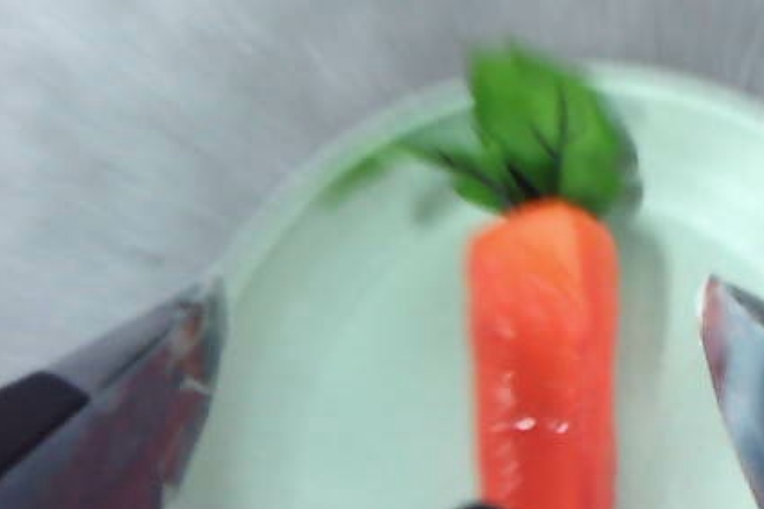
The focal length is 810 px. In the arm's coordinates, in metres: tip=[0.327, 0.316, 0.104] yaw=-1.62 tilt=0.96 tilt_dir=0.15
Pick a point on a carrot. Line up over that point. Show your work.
Carrot: pixel (541, 362)
Where the gripper would land: (533, 391)
Gap right in the image ≈ 0.003 m
Gap up in the image ≈ 0.006 m
Image right, in the arm's axes = (cos(yaw), sin(yaw)) = (cos(-1.62), sin(-1.62)) = (-0.049, -0.999)
Image up, in the arm's axes = (-sin(yaw), cos(yaw)) = (0.999, -0.049)
Move = gap right × image right + gap up × image up = 0.003 × (-0.049, -0.999) + 0.006 × (0.999, -0.049) = (0.006, -0.003) m
Goal = tip + move = (0.327, 0.316) + (0.006, -0.003) = (0.333, 0.313) m
Distance to move = √(0.006² + (-0.003)²) = 0.007 m
Lined up before the move (within 0.02 m)? 0.007 < 0.02, so yes
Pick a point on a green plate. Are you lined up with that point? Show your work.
Green plate: pixel (326, 396)
Where the gripper would land: (533, 391)
Gap right in the image ≈ -0.065 m
Gap up in the image ≈ 0.012 m
Image right, in the arm's axes = (cos(yaw), sin(yaw)) = (cos(-1.62), sin(-1.62)) = (-0.049, -0.999)
Image up, in the arm's axes = (-sin(yaw), cos(yaw)) = (0.999, -0.049)
Move = gap right × image right + gap up × image up = -0.065 × (-0.049, -0.999) + 0.012 × (0.999, -0.049) = (0.015, 0.064) m
Goal = tip + move = (0.327, 0.316) + (0.015, 0.064) = (0.342, 0.380) m
Distance to move = √(0.015² + 0.064²) = 0.066 m
Lined up (within 0.02 m)? 0.066 ≥ 0.02, so no
